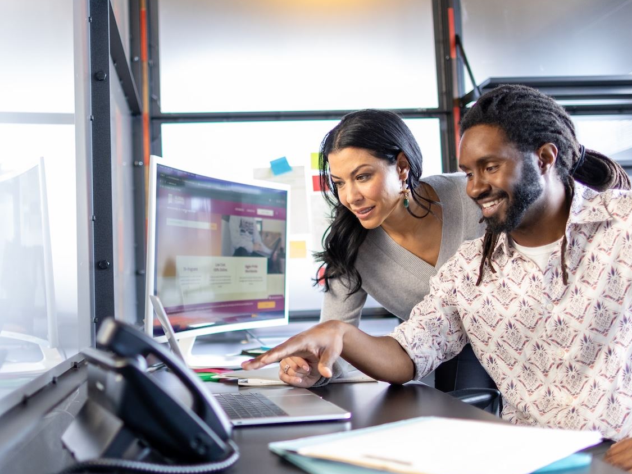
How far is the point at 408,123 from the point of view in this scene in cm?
332

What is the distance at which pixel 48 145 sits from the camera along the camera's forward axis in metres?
0.99

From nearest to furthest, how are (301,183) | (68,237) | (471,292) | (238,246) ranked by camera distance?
1. (68,237)
2. (471,292)
3. (238,246)
4. (301,183)

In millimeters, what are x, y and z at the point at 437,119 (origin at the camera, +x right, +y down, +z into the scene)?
(571, -559, 3359)

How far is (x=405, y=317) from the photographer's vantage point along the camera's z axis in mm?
1957

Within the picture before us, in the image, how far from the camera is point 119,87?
7.14 feet

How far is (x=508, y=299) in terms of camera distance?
1399 mm

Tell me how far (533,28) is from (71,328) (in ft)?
9.75

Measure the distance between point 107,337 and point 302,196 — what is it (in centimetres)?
266

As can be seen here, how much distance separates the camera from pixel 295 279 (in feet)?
10.8

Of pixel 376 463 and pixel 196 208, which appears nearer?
pixel 376 463

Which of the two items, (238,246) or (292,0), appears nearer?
(238,246)

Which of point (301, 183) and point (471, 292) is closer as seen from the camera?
point (471, 292)

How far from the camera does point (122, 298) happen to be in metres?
1.90

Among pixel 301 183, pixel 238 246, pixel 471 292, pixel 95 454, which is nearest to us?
pixel 95 454

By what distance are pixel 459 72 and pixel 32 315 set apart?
286cm

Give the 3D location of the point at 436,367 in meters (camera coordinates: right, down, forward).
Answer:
(0.28, 0.31, 1.68)

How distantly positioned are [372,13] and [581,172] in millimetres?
2030

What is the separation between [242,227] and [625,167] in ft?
6.51

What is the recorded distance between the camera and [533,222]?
140cm

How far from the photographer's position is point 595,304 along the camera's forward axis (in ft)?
4.29

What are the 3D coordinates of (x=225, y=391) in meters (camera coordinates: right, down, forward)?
(-0.16, 0.27, 1.20)

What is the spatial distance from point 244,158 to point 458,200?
1.50 metres
